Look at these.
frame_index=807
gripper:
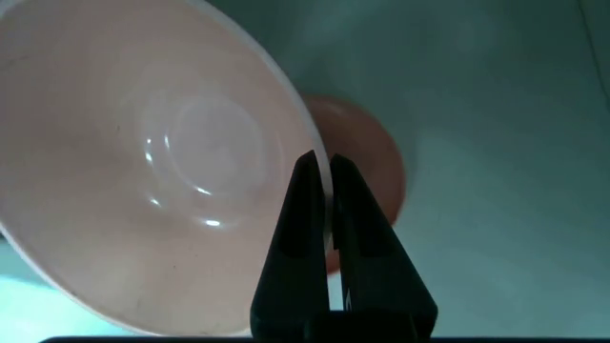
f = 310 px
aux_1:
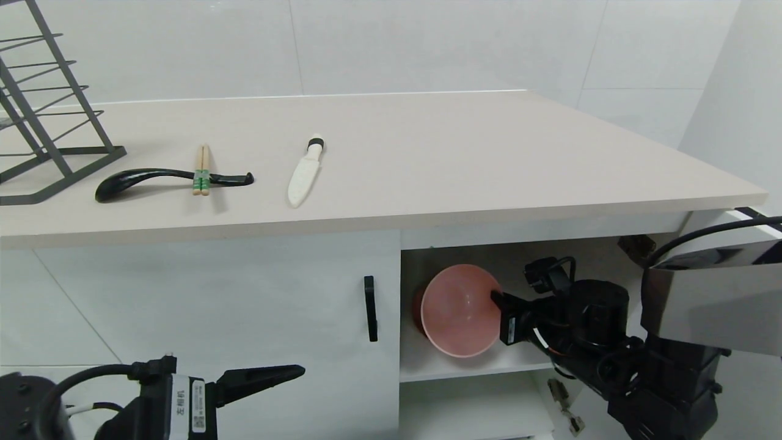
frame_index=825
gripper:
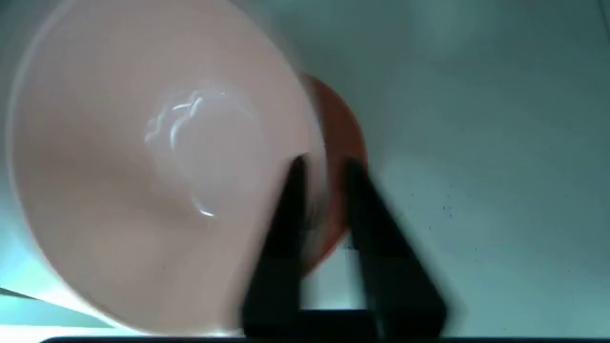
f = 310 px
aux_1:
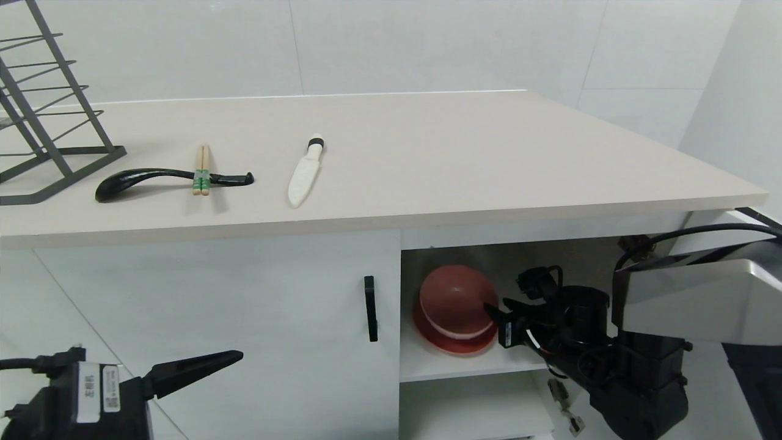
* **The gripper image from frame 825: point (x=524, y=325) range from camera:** 132 mm
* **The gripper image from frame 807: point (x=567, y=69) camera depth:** 239 mm
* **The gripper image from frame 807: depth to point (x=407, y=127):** 241 mm
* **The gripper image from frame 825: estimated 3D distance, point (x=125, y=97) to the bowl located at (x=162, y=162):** 39 mm
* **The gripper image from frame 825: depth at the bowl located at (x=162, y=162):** 173 mm
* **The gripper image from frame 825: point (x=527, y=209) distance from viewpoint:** 148 mm
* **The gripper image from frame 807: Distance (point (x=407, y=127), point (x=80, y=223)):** 223 mm
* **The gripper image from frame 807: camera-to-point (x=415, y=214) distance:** 208 mm
